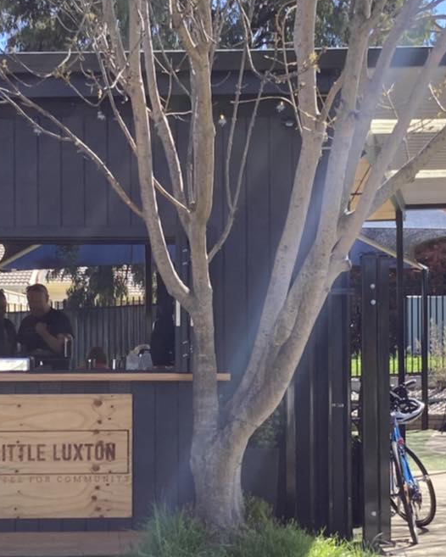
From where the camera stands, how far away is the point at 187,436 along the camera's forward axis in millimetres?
7787

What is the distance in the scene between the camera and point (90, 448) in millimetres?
7762

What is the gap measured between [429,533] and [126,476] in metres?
2.54

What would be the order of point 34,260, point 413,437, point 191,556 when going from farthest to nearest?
point 413,437
point 34,260
point 191,556

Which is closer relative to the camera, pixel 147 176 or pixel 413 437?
pixel 147 176

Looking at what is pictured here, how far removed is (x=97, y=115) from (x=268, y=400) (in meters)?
2.83

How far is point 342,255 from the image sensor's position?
6.57m

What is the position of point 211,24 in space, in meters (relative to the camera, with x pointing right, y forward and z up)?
(-0.08, 6.94, 1.72)

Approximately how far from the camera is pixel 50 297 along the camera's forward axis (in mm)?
9216

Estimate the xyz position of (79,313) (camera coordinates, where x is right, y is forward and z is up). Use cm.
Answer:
(-133, 928, -32)

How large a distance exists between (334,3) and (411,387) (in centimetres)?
601

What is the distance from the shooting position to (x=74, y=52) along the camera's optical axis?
7.41 m

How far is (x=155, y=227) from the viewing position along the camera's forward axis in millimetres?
6876

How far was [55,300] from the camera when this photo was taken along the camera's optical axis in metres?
9.41

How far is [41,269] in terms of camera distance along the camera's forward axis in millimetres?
9884

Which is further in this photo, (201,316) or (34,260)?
(34,260)

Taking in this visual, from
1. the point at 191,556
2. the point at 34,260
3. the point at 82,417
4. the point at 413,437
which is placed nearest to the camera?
the point at 191,556

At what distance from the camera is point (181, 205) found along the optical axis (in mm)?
6879

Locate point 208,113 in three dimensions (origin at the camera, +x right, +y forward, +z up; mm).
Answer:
(-97, 6627, 1074)

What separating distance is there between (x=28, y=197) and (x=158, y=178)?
1041 mm

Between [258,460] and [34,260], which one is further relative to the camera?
[34,260]

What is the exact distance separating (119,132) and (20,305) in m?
2.31

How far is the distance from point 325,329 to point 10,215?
2621mm
